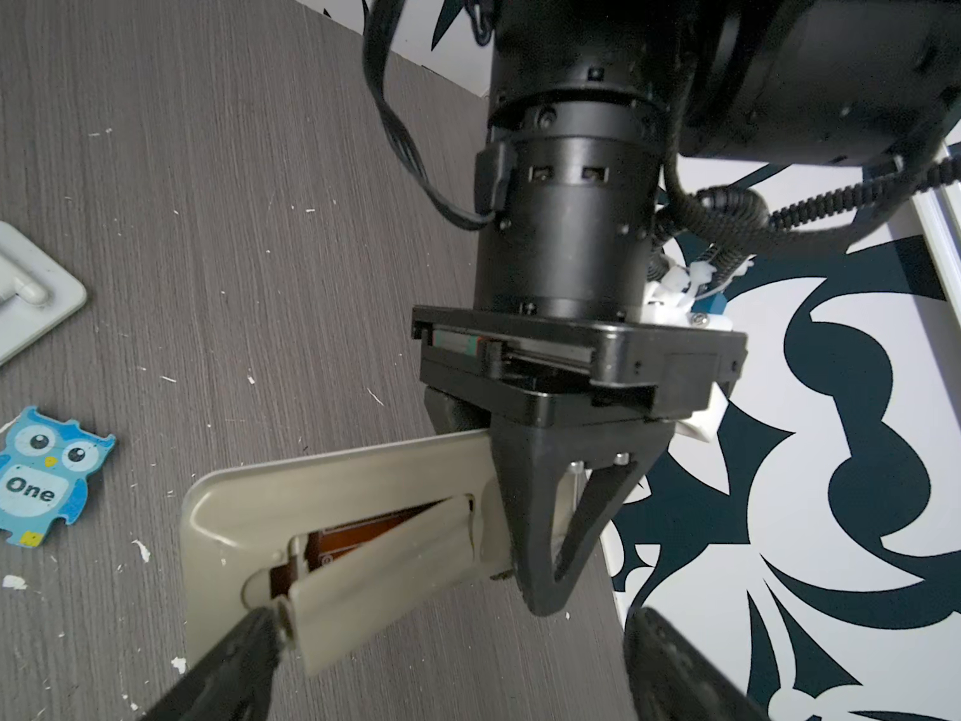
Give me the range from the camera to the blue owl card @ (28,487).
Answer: 24.8 cm
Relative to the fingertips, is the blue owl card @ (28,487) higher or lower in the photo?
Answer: higher
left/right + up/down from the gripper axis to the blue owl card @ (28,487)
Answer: left by 24.6 cm, down by 7.4 cm
